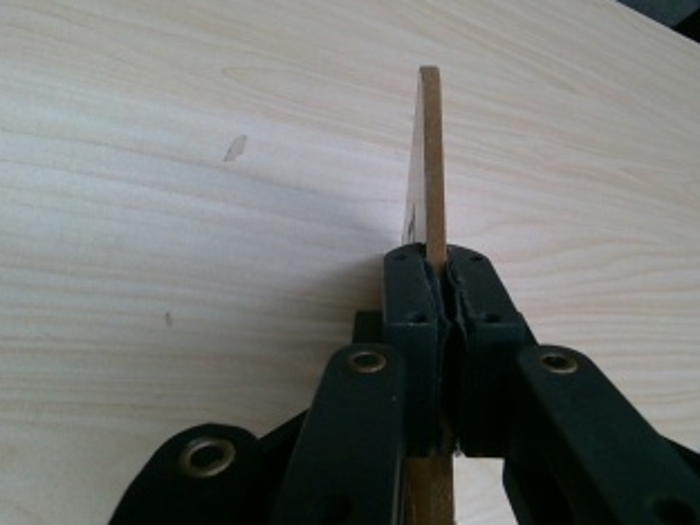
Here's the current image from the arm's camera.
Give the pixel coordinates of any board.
column 427, row 151
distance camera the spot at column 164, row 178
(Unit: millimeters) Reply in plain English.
The camera is separated from the spot at column 164, row 178 by 209 millimeters.
